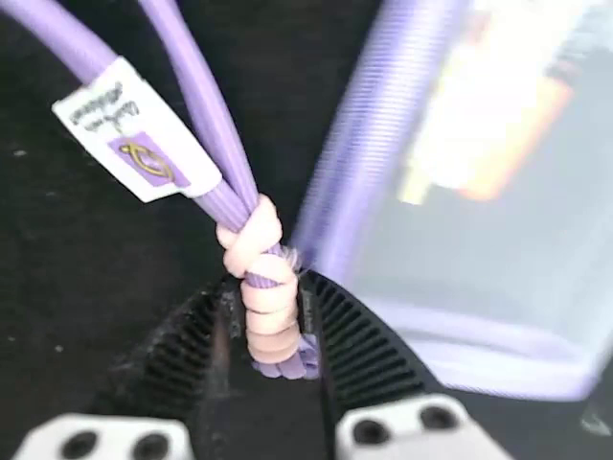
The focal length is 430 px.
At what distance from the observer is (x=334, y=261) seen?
0.475ft

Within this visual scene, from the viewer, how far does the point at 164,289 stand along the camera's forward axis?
0.141m

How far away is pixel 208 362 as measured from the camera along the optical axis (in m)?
0.095

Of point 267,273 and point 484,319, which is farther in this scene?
point 484,319

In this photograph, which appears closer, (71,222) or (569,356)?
(71,222)

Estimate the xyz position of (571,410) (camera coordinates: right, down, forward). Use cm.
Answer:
(14.5, 10.0, 23.4)

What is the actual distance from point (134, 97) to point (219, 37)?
3.6cm

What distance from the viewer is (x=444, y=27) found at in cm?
12.5

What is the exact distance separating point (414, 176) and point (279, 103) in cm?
5.2

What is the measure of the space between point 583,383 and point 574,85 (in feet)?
0.523

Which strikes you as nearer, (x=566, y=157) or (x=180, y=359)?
(x=180, y=359)

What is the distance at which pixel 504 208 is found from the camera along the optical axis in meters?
0.159

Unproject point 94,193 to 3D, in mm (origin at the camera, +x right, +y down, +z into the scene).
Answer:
(-59, -9, 123)

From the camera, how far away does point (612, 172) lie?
16.5 cm

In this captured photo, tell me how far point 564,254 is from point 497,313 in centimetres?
3.6

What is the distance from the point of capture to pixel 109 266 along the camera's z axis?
0.437ft

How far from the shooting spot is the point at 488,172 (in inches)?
5.97
